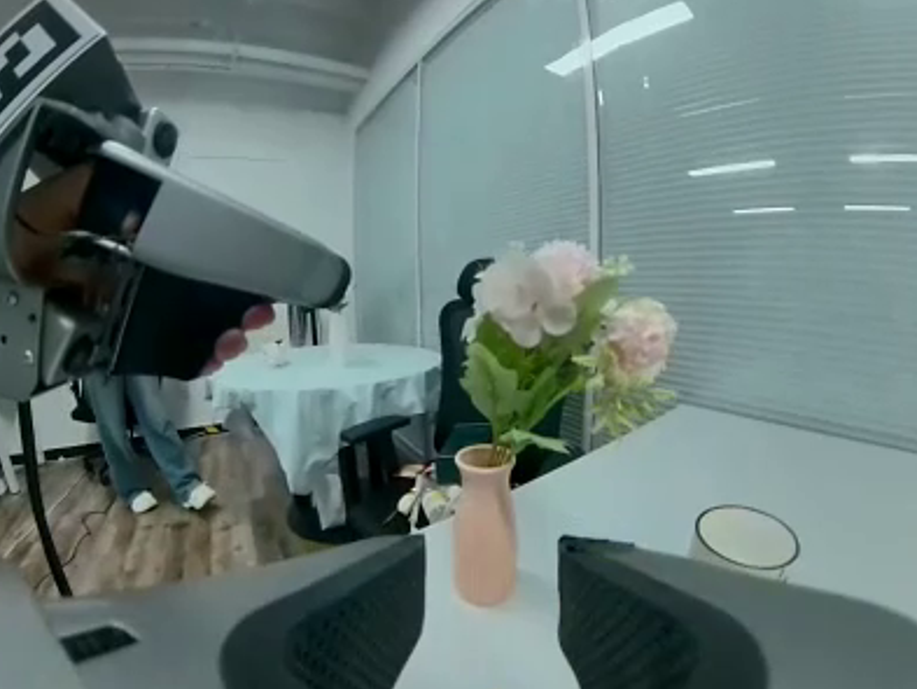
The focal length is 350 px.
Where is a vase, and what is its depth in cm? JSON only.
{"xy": [484, 568], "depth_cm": 26.2}
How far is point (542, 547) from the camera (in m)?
0.35
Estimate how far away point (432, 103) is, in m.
1.56
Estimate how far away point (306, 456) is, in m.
1.03
